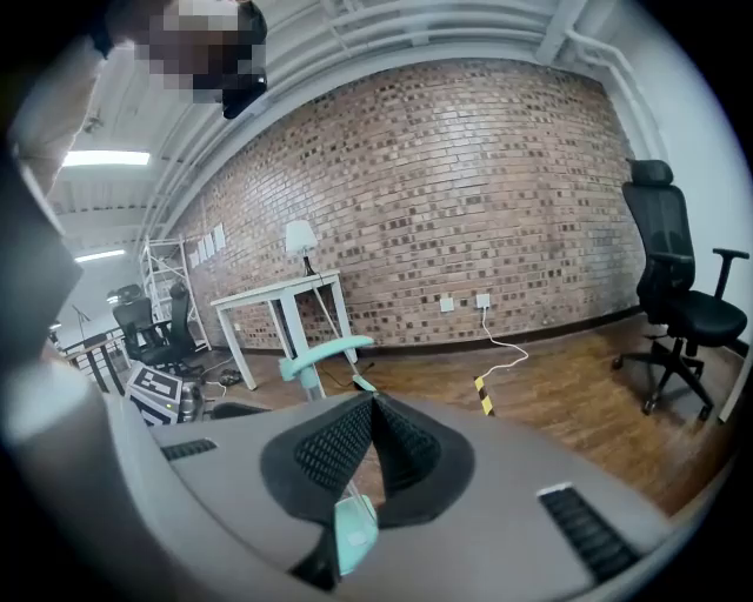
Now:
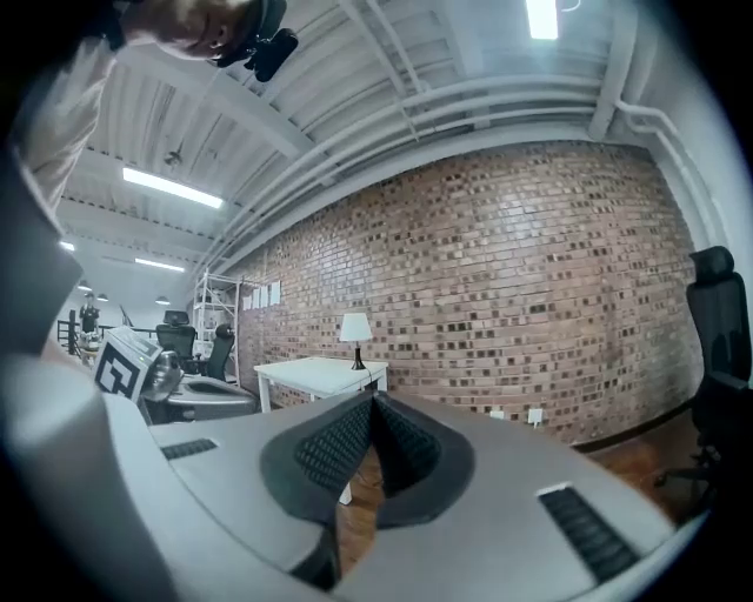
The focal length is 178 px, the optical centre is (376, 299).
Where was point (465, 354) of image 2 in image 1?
[409, 248]
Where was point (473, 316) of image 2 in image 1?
[412, 211]
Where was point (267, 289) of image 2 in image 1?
[211, 237]
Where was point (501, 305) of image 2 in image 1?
[438, 198]
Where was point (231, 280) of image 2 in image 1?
[173, 241]
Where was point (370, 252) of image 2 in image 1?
[307, 167]
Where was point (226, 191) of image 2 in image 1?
[152, 145]
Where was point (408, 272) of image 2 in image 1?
[347, 179]
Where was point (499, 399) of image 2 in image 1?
[446, 286]
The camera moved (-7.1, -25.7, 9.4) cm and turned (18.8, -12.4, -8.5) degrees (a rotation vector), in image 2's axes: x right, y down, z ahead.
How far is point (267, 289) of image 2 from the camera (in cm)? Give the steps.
Match in image 1: (211, 237)
Lens distortion: too large to triangulate
Estimated depth: about 214.2 cm
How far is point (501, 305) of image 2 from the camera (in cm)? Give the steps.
Match in image 1: (438, 198)
Lens distortion: too large to triangulate
Estimated depth: about 96.1 cm
